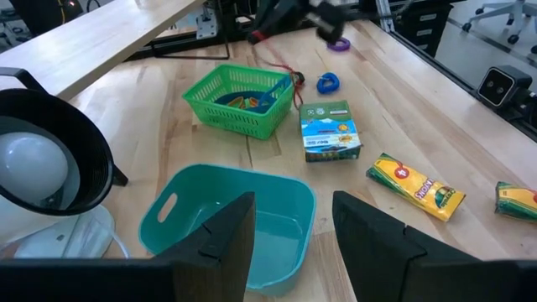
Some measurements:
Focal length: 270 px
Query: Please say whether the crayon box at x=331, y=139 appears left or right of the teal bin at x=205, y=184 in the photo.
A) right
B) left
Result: A)
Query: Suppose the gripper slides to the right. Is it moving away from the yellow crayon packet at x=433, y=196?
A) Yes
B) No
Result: B)
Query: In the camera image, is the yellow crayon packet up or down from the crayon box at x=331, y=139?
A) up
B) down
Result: B)
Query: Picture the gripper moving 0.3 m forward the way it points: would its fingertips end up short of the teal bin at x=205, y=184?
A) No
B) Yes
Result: A)
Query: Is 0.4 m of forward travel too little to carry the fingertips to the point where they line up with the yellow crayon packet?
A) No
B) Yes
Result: A)
